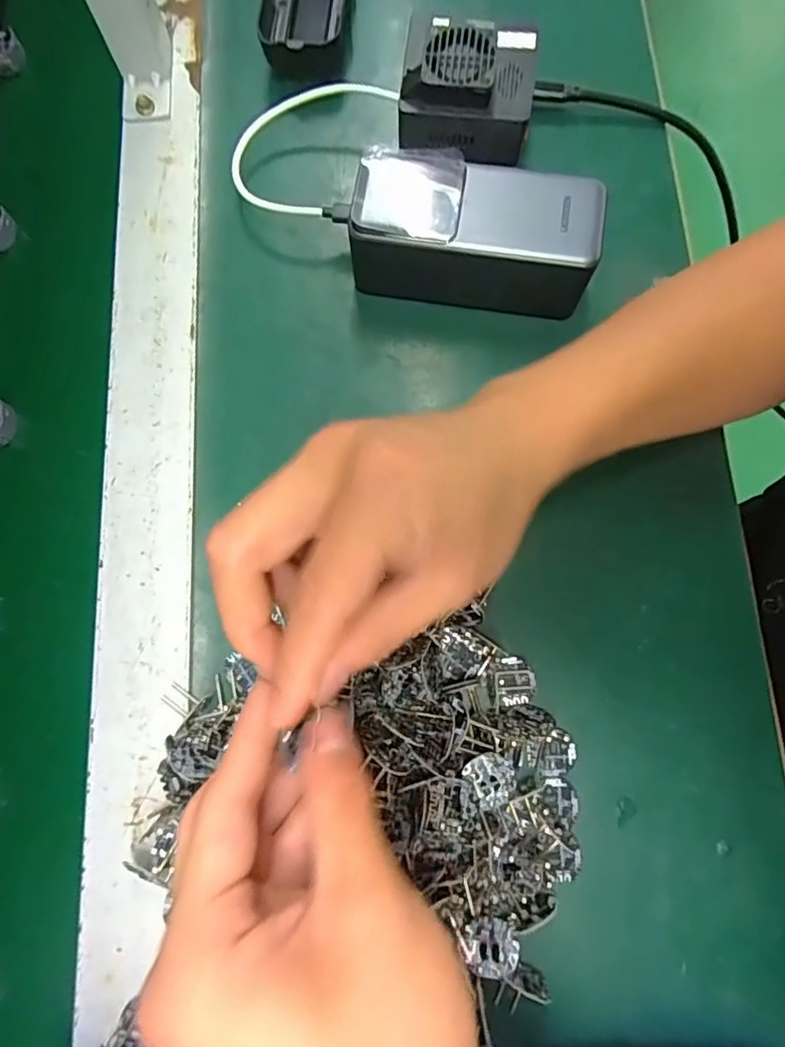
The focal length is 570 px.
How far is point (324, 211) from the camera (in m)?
0.329
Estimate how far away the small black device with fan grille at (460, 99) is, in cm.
34.2
